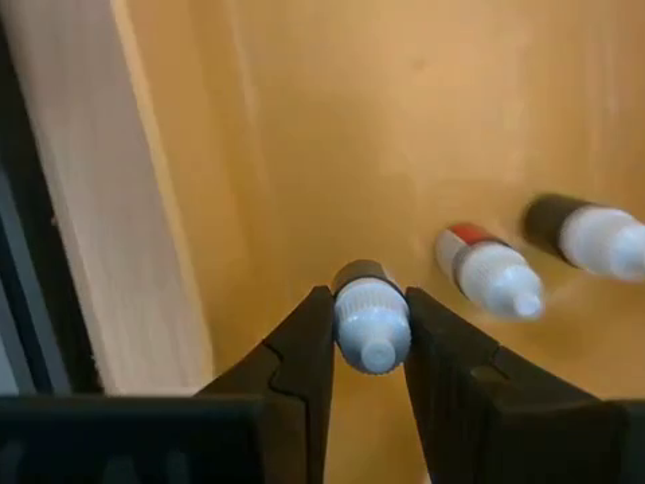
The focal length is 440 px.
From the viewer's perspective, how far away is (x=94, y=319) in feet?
0.496

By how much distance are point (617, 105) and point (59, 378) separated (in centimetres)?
20.4

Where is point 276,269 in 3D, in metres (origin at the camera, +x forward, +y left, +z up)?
(0.141, 0.015, -0.009)

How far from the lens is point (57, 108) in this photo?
13.6 cm

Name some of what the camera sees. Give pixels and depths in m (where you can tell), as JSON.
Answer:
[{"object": "red band", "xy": [470, 233]}, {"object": "orange tray", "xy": [305, 123], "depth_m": 0.133}]

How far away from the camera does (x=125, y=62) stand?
132mm

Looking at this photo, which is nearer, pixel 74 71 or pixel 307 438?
pixel 307 438

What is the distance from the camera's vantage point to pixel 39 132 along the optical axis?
13.8 cm

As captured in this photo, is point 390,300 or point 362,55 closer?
point 390,300

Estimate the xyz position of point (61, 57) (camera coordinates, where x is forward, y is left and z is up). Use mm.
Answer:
(133, 79, 56)

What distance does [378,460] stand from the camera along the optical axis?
6.26 inches

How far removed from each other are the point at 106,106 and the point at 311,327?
0.338ft

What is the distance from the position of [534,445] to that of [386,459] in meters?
0.123

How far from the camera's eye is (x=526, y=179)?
5.35 inches

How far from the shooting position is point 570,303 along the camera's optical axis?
0.473 feet

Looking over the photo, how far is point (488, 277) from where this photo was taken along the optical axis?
11.6 centimetres

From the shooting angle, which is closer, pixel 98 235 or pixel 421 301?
pixel 421 301
